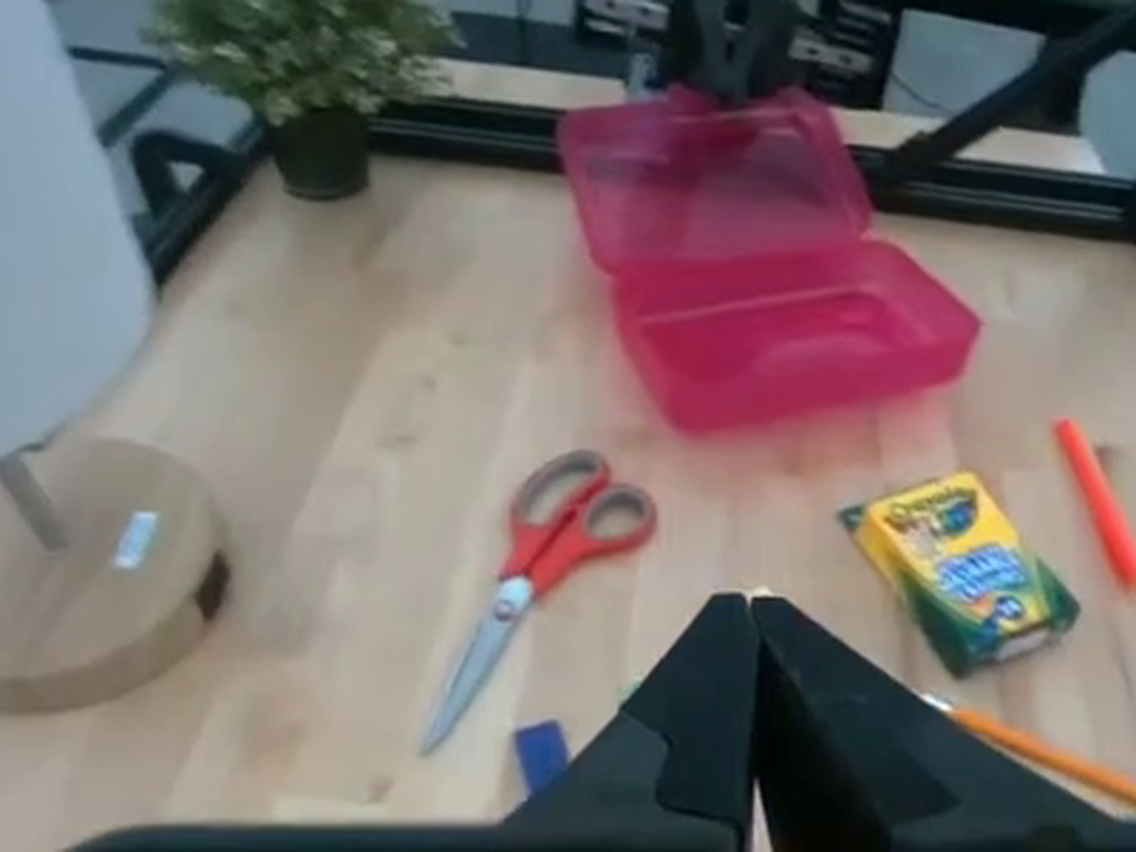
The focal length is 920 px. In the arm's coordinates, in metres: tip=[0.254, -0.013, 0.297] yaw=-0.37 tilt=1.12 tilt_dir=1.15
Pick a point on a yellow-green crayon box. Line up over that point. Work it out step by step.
Yellow-green crayon box: pixel (981, 590)
Where the gripper would land: below the image
Offset right in the image ≈ 0.176 m
Offset up in the image ≈ 0.225 m
Image right, in the arm's axes = (cos(yaw), sin(yaw)) = (cos(-0.37), sin(-0.37)) = (0.932, -0.362)
Image up, in the arm's axes = (-sin(yaw), cos(yaw)) = (0.362, 0.932)
Move = offset right * image right + offset up * image up = 0.176 * (0.932, -0.362) + 0.225 * (0.362, 0.932) = (0.245, 0.146) m
Goal = tip + move = (0.254, -0.013) + (0.245, 0.146) = (0.499, 0.133) m
Distance to move = sqrt(0.245^2 + 0.146^2) = 0.285 m
Already lined up (within 0.02 m)? 0.285 >= 0.02, so no
